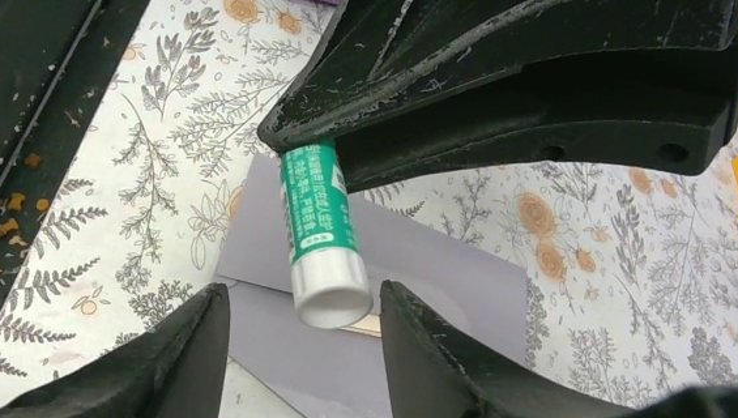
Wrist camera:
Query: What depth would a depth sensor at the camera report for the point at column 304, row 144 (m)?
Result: 0.167
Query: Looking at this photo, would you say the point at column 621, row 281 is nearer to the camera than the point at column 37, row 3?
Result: No.
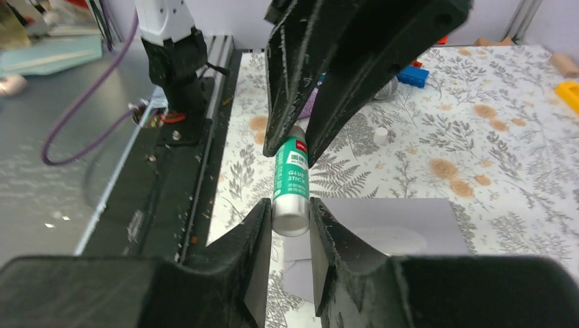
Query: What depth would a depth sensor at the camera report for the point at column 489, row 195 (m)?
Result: 0.406
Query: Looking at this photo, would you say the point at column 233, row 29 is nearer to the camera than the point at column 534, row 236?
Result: No.
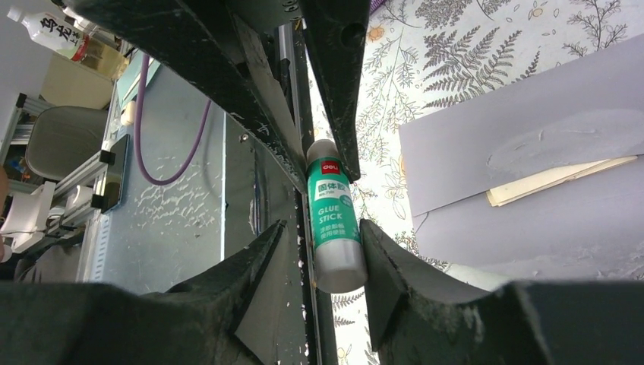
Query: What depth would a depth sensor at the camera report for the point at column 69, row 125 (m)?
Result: 1.350
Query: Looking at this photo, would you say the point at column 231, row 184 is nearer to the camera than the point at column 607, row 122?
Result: No.
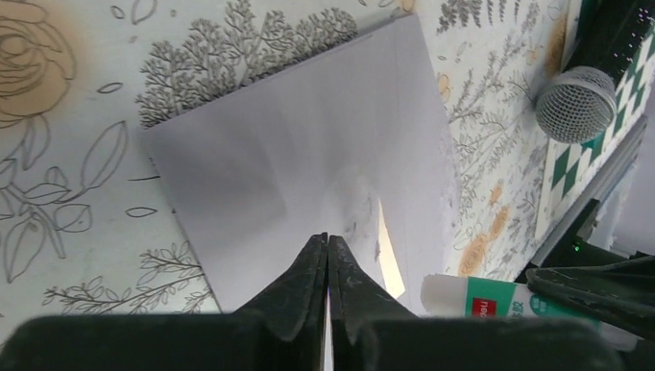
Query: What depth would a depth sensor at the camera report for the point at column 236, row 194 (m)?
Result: 0.147
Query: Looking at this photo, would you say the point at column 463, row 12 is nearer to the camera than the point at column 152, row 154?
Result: No.
